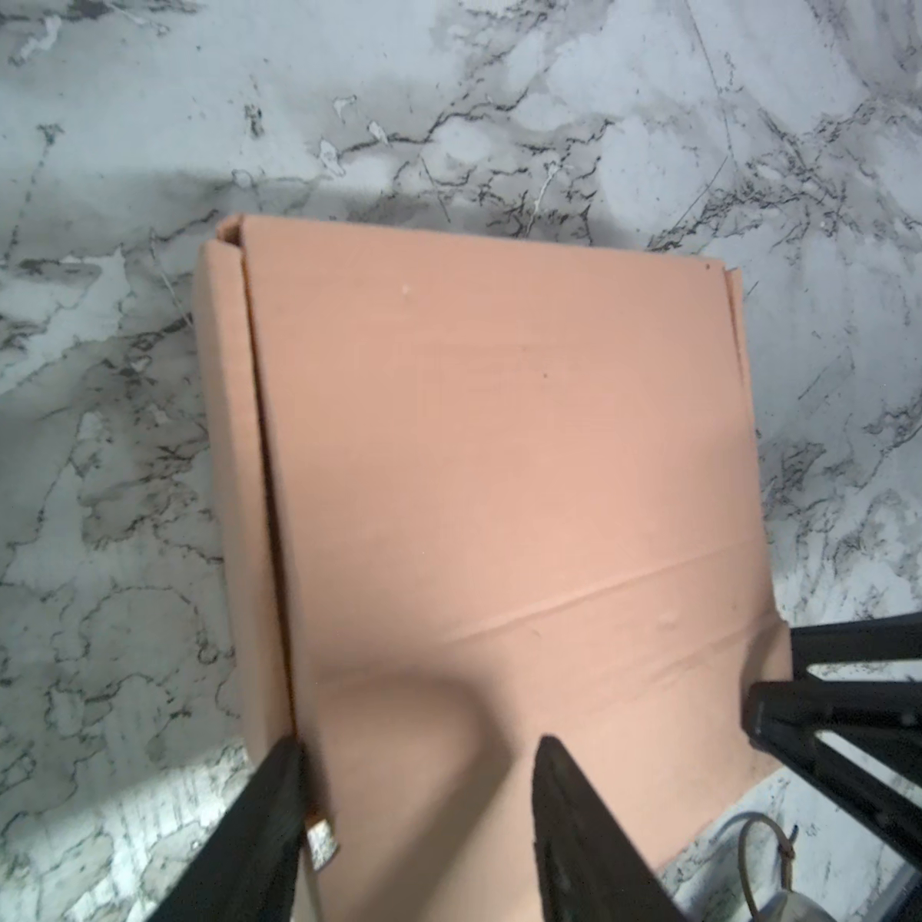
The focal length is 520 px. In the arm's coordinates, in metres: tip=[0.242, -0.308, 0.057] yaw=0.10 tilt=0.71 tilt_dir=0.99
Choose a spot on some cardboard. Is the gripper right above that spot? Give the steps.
Cardboard: pixel (498, 558)
Spot straight below the gripper: (410, 761)
Offset right in the picture ≈ 0.017 m
Offset up in the picture ≈ 0.035 m
Picture right, in the arm's axes = (cos(yaw), sin(yaw)) = (cos(0.10), sin(0.10)) = (0.995, 0.100)
Picture up, in the arm's axes = (-sin(yaw), cos(yaw)) = (-0.100, 0.995)
Move = offset right × picture right + offset up × picture up = 0.017 × (0.995, 0.100) + 0.035 × (-0.100, 0.995) = (0.013, 0.037) m
Goal = tip + move = (0.242, -0.308) + (0.013, 0.037) = (0.255, -0.271) m
Distance to move = √(0.013² + 0.037²) = 0.039 m
Lined up (within 0.02 m)? 0.039 ≥ 0.02, so no
